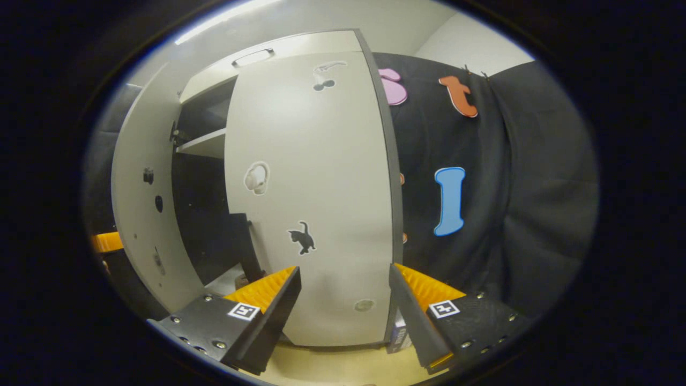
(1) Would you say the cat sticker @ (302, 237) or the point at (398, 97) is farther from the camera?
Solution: The point at (398, 97).
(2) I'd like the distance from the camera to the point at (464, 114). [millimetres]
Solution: Approximately 513 mm.
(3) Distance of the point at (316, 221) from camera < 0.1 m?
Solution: No.
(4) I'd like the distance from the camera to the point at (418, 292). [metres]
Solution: Approximately 0.092 m.
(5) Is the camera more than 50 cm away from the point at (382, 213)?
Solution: No.
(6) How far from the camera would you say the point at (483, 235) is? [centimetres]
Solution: Approximately 57.0 cm.
